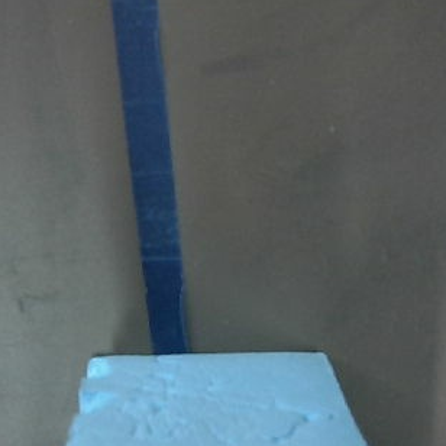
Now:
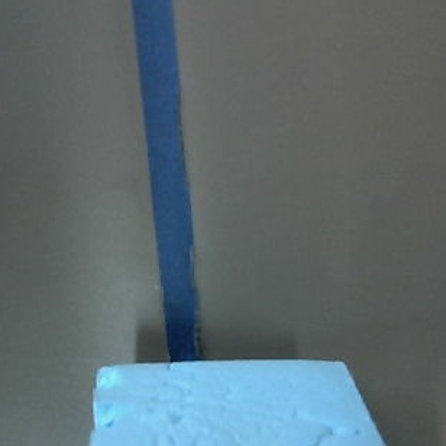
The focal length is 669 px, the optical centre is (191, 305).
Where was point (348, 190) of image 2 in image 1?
out of view
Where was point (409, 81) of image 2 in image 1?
out of view
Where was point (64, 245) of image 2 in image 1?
out of view
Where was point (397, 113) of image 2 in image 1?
out of view
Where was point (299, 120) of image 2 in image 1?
out of view
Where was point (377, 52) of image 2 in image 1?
out of view
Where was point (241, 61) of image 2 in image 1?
out of view
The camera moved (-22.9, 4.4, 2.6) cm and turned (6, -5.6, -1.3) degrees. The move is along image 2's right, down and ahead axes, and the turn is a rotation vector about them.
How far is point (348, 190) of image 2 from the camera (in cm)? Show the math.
Same point in image 1: out of view, so can't triangulate
Depth ~ 15.9 cm
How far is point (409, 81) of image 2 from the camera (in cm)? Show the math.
Same point in image 1: out of view, so can't triangulate
Depth ~ 15.2 cm
